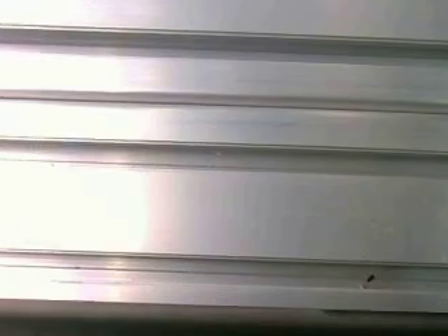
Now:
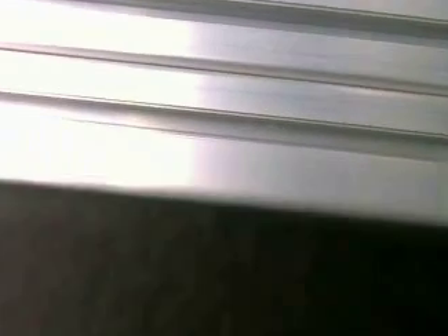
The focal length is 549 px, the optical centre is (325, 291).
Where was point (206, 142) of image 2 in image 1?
[161, 174]
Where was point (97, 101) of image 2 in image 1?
[49, 137]
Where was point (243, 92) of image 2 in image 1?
[204, 120]
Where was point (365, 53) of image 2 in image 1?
[332, 71]
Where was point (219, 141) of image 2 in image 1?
[177, 171]
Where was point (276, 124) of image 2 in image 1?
[241, 152]
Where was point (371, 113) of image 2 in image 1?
[341, 135]
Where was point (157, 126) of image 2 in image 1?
[109, 160]
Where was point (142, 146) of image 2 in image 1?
[100, 183]
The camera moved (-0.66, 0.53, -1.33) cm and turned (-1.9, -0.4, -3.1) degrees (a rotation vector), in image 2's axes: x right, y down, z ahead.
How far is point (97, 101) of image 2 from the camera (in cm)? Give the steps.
Same point in image 1: (49, 137)
Lens distortion: small
With the camera's turn undone = (49, 137) rotated by (1.9, 0.4, 3.1) degrees = (60, 103)
Shift in x = 60 - 97 = -37 px
Pixels from centre = 60 - 325 = -265 px
Depth = (focal length × move right - pixels from centre × move ahead) / shift = (549 × (-0.66) - (-265) × (-1.33)) / (-37) = (-362.34 - 352.45) / (-37) = -714.79 / (-37) = 19.3 cm
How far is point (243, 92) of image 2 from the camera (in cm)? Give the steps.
Same point in image 1: (204, 120)
Lens distortion: small
With the camera's turn undone = (204, 120) rotated by (1.9, 0.4, 3.1) degrees = (217, 94)
Shift in x = 217 - 243 = -26 px
Pixels from centre = 217 - 325 = -108 px
Depth = (focal length × move right - pixels from centre × move ahead) / shift = (549 × (-0.66) - (-108) × (-1.33)) / (-26) = (-362.34 - 143.64) / (-26) = -505.98 / (-26) = 19.5 cm
